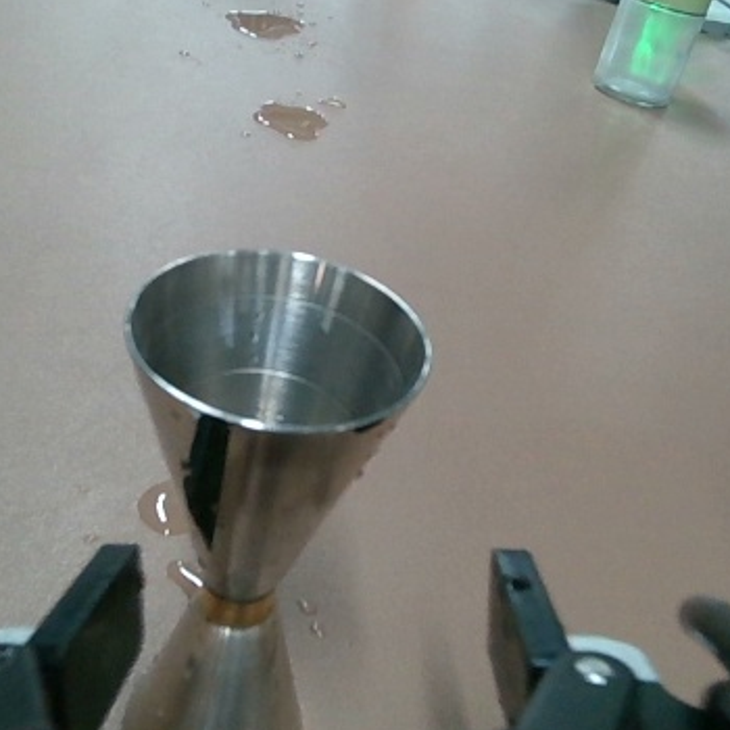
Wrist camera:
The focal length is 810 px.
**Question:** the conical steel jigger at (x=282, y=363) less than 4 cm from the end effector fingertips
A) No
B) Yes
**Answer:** A

